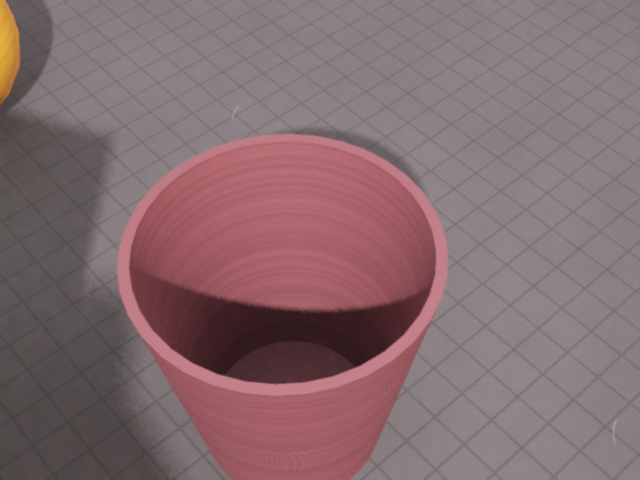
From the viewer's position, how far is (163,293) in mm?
256

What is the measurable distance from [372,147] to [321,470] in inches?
6.38

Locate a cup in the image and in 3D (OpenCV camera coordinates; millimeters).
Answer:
(284, 298), at (-12, 20, 301)

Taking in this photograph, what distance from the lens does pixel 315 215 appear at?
27.5 centimetres

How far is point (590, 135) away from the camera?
0.385 m

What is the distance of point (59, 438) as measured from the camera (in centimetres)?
29.7

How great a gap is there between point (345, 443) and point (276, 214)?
0.073 metres

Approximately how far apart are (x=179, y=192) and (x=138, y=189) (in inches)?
4.75

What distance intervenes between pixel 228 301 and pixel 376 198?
0.213 ft

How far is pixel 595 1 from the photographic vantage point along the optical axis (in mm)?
444

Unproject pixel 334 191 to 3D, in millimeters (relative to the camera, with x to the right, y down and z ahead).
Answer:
(4, -14, 266)

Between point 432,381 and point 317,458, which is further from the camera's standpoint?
point 432,381

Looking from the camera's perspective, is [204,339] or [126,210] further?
[126,210]

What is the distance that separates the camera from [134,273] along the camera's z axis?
0.233m

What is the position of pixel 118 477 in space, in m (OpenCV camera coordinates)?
(-0.065, 0.077, 0.288)

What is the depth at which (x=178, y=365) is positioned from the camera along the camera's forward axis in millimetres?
210

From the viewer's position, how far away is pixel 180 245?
0.855 ft

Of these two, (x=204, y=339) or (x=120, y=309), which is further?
(x=120, y=309)
